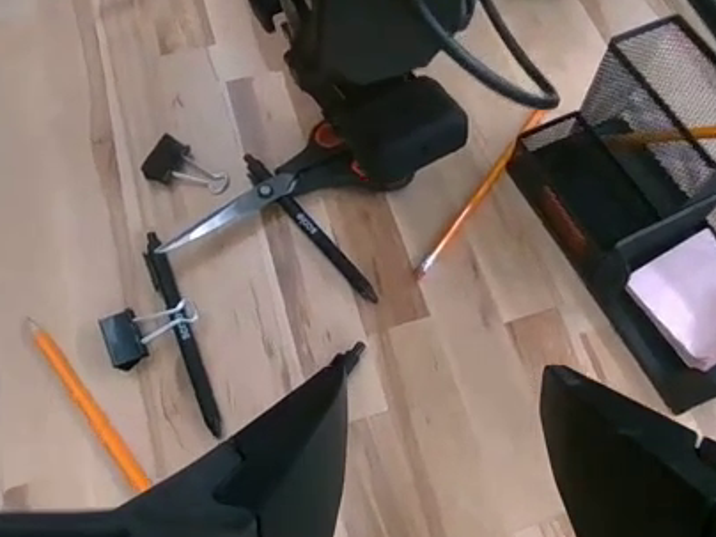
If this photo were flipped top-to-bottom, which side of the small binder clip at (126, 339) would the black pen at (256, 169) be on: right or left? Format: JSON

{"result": "right"}

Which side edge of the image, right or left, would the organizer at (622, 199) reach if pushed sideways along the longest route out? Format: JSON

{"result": "left"}

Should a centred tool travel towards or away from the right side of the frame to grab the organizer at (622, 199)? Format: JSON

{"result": "towards"}

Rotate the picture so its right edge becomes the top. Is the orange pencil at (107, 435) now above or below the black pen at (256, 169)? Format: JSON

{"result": "below"}

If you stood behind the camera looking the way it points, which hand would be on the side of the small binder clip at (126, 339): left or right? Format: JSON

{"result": "left"}

